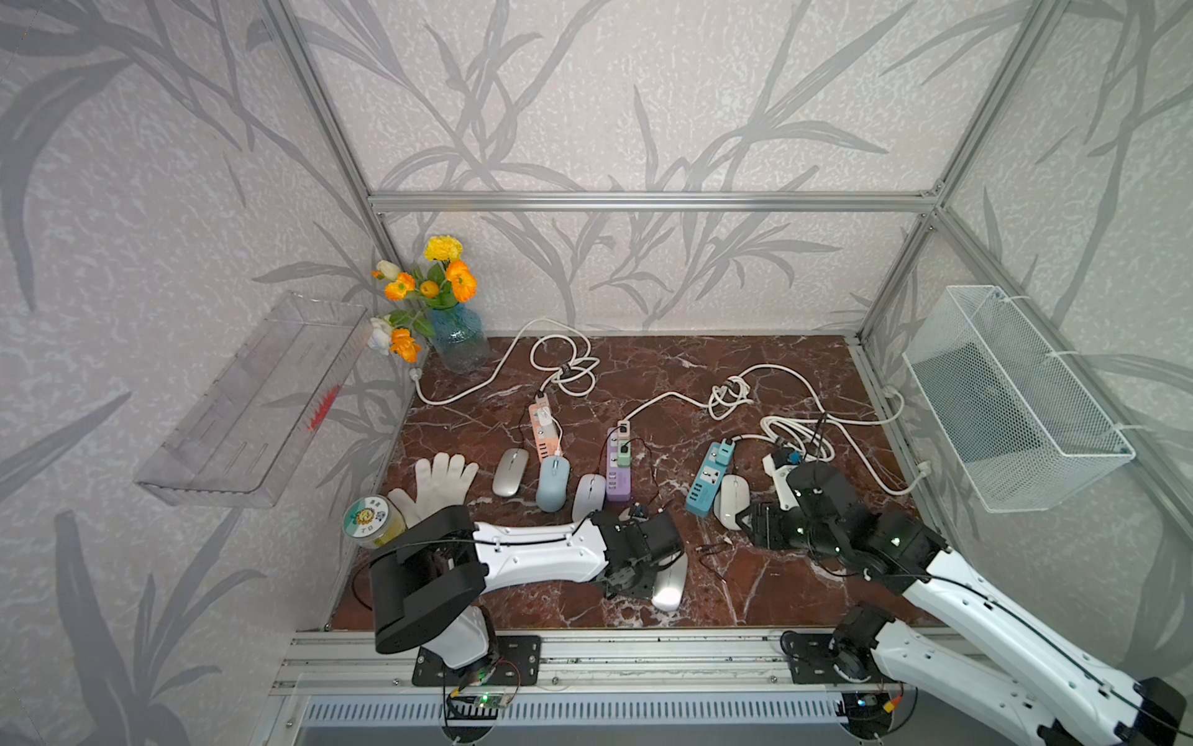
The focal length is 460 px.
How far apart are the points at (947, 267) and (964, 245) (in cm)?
10.5
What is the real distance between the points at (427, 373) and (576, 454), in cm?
45.9
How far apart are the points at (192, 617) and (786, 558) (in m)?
0.914
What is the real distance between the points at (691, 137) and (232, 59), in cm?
73.0
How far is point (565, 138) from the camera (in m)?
0.884
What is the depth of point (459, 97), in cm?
82.8
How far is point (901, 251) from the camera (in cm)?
107.2
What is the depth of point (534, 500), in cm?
92.0
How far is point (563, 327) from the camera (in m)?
1.223
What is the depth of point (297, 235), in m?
0.793
